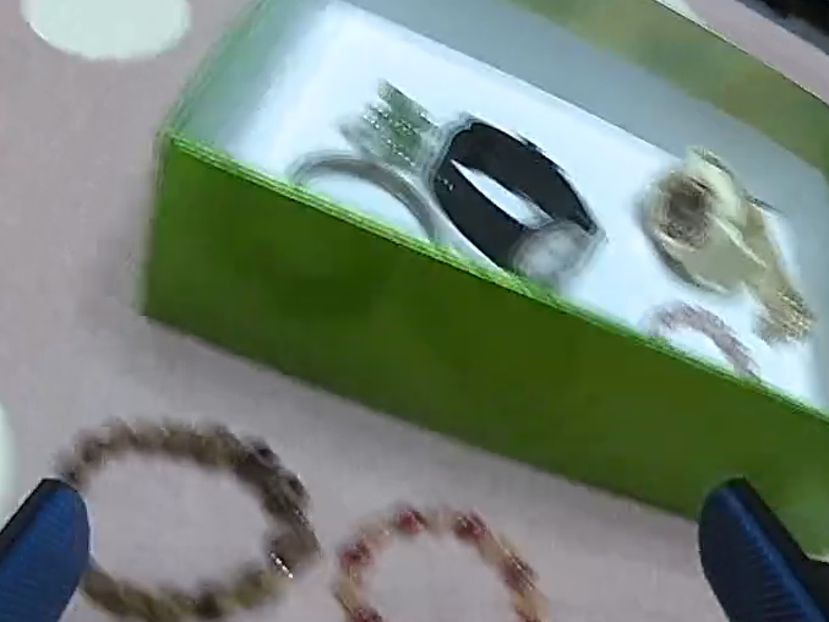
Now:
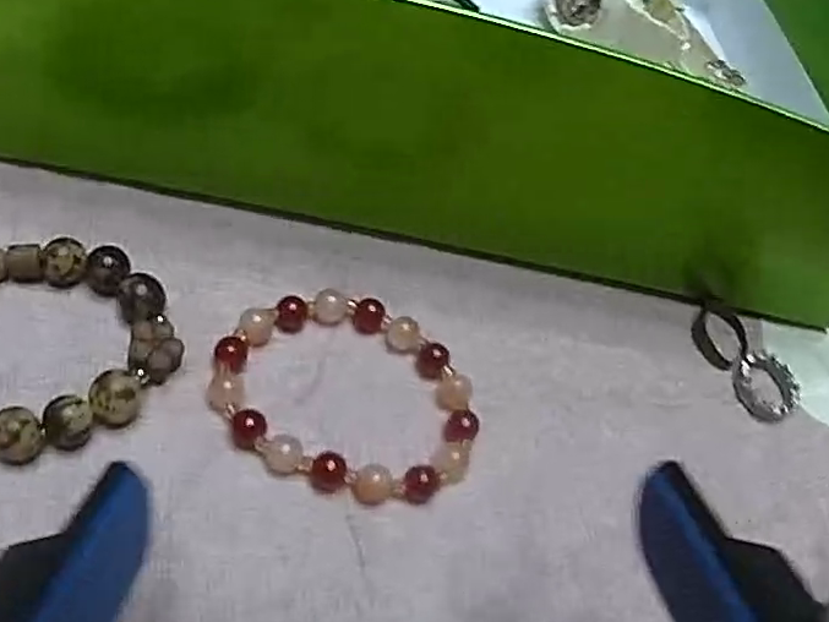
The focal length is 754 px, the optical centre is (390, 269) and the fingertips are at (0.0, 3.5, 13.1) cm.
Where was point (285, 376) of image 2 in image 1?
[396, 576]
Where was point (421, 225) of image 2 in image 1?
[527, 453]
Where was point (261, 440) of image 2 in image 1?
out of view
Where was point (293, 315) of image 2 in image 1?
[409, 522]
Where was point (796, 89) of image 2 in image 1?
out of view
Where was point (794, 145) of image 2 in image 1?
out of view
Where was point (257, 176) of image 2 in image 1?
[396, 395]
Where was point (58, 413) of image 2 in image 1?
[210, 597]
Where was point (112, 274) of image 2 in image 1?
[259, 469]
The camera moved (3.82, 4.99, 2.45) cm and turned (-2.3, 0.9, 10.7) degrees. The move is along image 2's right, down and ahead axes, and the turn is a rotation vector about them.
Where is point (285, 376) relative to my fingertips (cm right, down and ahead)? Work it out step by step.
In image 1: (396, 576)
Lens distortion: too large to triangulate
Depth by eye ≈ 17.3 cm
Right of the camera = (x − centre x) × depth / focal length = (285 − 390) × 17.3 / 754 = -2.4 cm
Down from the camera = (y − centre y) × depth / focal length = (376 − 269) × 17.3 / 754 = 2.5 cm
From the fingertips = (right, down, depth) − fingertips = (-2.4, 2.5, 17.3) − (0.0, 3.5, 13.1) = (-2.4, -1.0, 4.2) cm
Between the fingers? no
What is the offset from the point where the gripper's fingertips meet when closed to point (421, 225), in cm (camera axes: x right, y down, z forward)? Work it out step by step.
In image 1: (527, 453)
Lens distortion: small
Without the rotation = (527, 453) rotated by (2.3, -0.9, -10.7) degrees = (542, 394)
Parallax in y = 394 − 225 = 169 px
Pixels from centre = 394 − 269 = 125 px
Depth = (focal length × move down − pixels from centre × move ahead) / parallax = (754 × 4.99 − 125 × 2.45) / 169 = (3762.46 − 306.25) / 169 = 3456.21 / 169 = 20.5 cm
Right of the camera = (x − centre x) × depth / focal length = (421 − 390) × 20.5 / 754 = 0.8 cm
Down from the camera = (y − centre y) × depth / focal length = (225 − 269) × 20.5 / 754 = -1.2 cm
From the fingertips = (right, down, depth) − fingertips = (0.8, -1.2, 20.5) − (0.0, 3.5, 13.1) = (0.8, -4.7, 7.4) cm
Between the fingers? no
